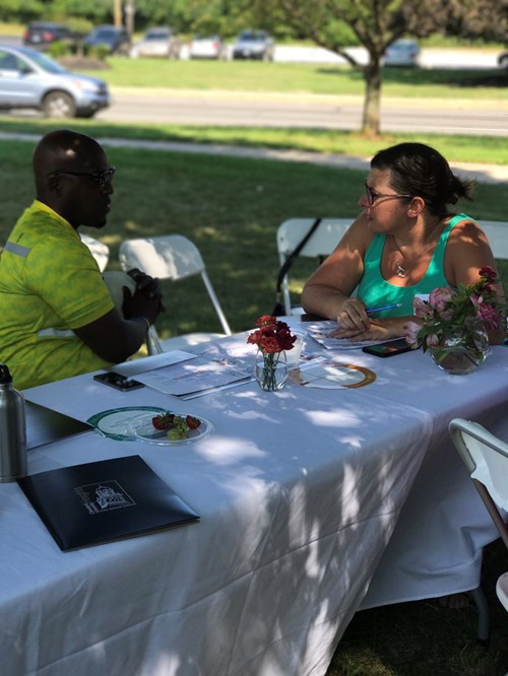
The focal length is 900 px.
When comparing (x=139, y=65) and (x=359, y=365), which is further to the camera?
(x=139, y=65)

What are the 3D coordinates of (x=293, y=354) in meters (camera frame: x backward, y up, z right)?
(-2.87, -0.05, 0.12)

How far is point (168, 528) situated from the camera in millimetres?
1819

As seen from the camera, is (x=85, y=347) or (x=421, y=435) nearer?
(x=421, y=435)

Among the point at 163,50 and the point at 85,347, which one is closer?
the point at 85,347

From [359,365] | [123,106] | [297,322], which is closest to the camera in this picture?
[359,365]

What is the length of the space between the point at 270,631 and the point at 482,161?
3.08 m

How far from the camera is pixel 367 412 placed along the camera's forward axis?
2.50 m

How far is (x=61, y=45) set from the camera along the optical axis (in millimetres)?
34656

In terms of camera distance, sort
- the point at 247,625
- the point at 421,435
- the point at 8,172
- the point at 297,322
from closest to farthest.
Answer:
the point at 247,625
the point at 421,435
the point at 297,322
the point at 8,172

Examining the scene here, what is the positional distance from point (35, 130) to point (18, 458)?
13993mm

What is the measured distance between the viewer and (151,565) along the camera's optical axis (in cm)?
179

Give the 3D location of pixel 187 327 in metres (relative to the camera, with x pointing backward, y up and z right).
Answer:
(-6.32, 0.07, -0.47)

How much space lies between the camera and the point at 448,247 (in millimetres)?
3492

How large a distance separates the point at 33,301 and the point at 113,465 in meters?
1.21

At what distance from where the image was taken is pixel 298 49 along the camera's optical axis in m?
45.8

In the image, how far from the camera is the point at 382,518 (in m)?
2.45

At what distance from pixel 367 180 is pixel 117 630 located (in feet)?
7.47

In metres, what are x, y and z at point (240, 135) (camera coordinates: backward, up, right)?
(-15.27, 3.43, -0.23)

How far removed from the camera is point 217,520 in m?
1.91

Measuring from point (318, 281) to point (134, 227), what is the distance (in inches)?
213

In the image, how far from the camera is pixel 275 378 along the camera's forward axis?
8.71ft

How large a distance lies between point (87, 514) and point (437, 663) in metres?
1.54
